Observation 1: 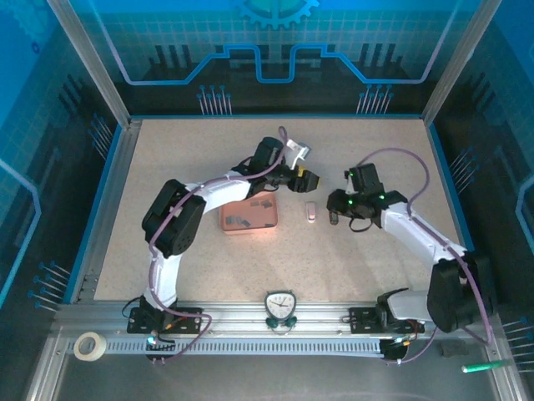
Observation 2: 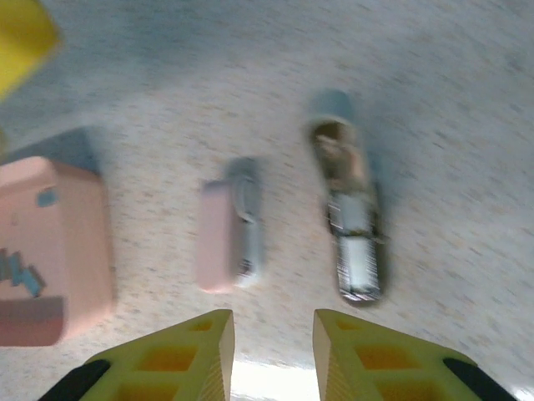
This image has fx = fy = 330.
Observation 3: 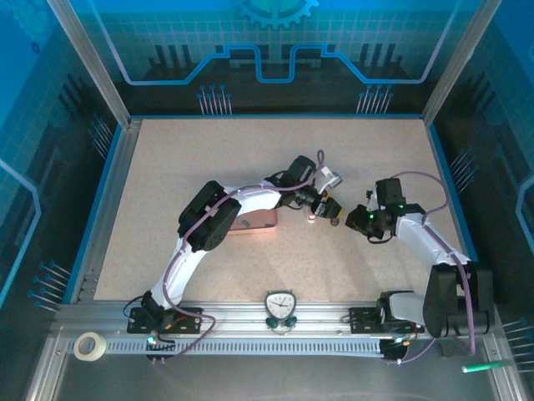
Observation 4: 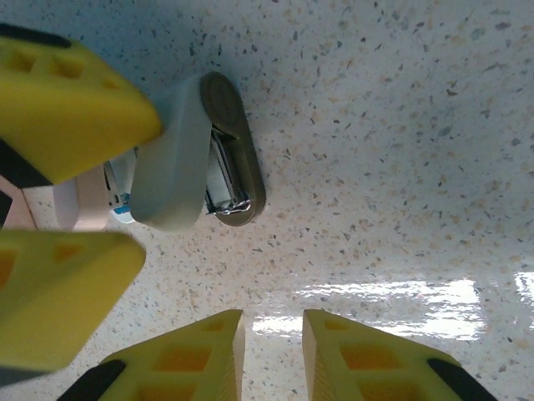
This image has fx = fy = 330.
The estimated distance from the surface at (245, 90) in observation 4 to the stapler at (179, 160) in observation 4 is 5.3 cm.
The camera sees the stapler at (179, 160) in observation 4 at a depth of 11.1 cm.
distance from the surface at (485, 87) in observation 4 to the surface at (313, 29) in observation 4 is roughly 6.5 cm
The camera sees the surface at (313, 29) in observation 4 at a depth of 12.6 cm.
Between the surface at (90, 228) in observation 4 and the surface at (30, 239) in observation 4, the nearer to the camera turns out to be the surface at (30, 239) in observation 4.
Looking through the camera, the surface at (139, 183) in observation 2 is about 24.4 cm away.
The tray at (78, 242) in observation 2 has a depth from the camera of 22.3 cm.
